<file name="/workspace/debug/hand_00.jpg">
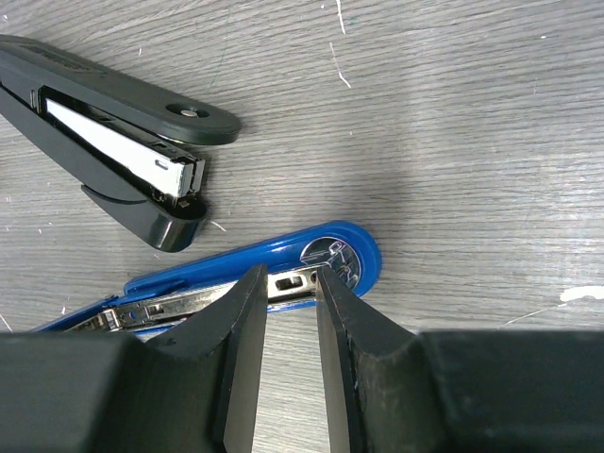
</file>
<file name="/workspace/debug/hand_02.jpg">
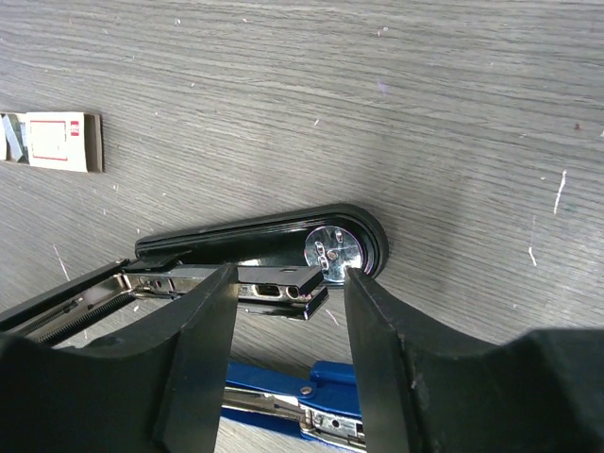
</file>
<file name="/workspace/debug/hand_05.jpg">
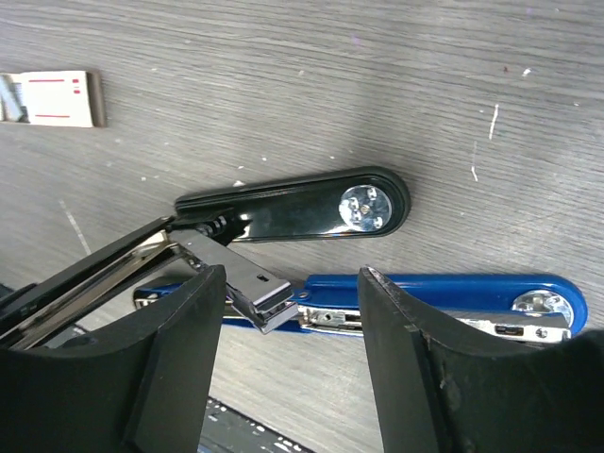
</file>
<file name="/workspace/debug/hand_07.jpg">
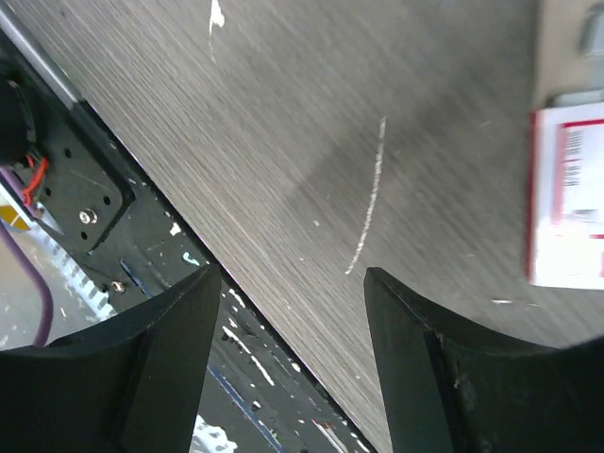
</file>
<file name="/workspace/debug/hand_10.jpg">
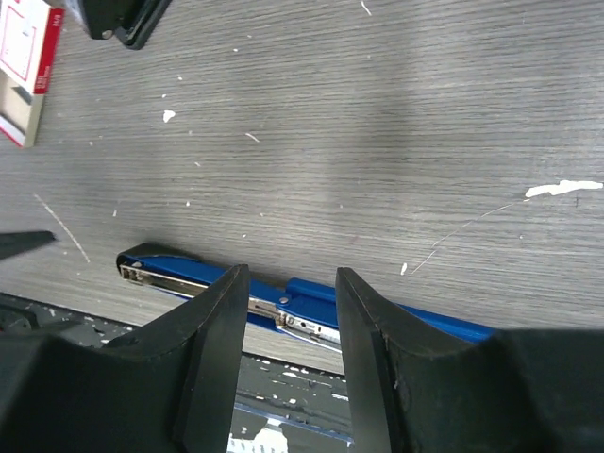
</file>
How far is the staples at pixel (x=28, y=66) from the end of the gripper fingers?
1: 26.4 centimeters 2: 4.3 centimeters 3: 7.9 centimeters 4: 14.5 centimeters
1
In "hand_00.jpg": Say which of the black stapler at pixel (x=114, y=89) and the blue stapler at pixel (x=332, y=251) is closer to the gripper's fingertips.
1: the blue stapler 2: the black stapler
1
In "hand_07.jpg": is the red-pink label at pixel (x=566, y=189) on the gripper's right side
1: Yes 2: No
1
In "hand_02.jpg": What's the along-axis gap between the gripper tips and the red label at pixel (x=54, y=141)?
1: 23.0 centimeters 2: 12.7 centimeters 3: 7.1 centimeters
2
